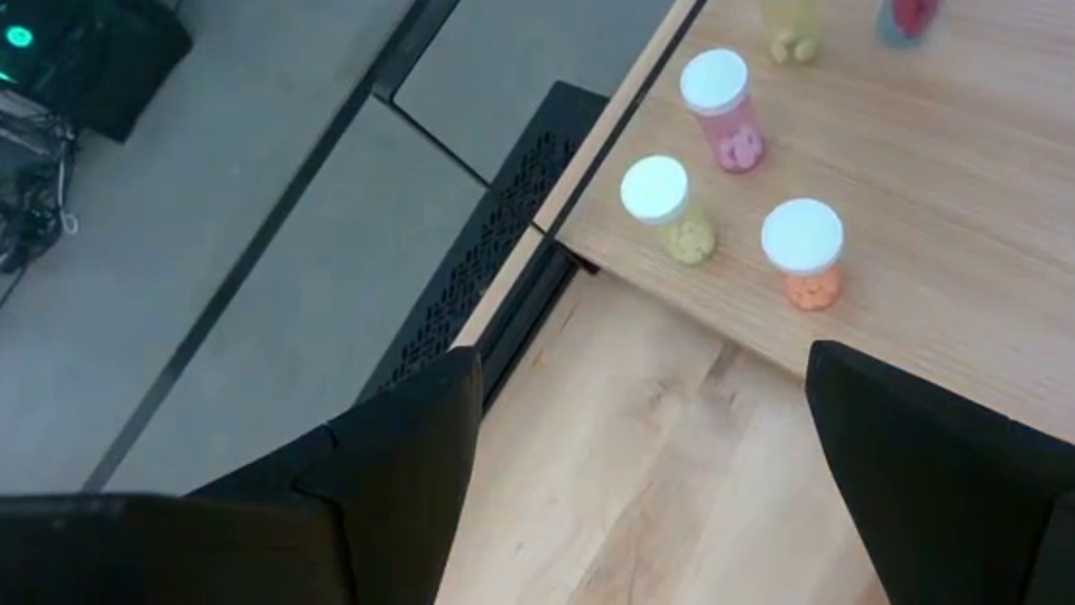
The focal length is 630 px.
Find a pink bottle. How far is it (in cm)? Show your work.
Position in the image: (718, 72)
Edge pixels: (697, 118), (750, 105)
Size in pixels = √((750 - 697)² + (118 - 105)²) = 55 px
Physical size ≈ 2.2 cm
Depth = focal length × physical size / size in pixels = 630 × 2.2 / 55 = 25.2 cm
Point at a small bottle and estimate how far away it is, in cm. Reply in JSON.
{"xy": [658, 201], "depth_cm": 23.3}
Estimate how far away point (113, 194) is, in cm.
213.4
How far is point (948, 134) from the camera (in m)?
0.263
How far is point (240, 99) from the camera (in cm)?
202.4
